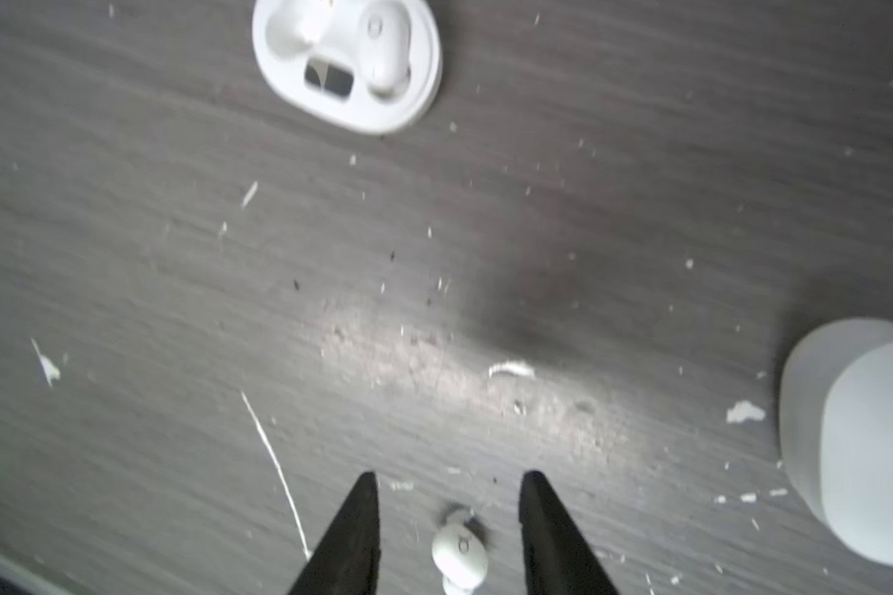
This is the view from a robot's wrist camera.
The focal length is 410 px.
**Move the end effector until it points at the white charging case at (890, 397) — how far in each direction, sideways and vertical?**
0.112 m right, 0.012 m up

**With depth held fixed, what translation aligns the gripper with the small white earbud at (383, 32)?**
0.017 m left, 0.089 m up

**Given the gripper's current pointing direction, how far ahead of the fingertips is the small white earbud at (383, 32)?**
roughly 0.064 m

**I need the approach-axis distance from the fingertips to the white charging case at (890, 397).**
roughly 0.014 m

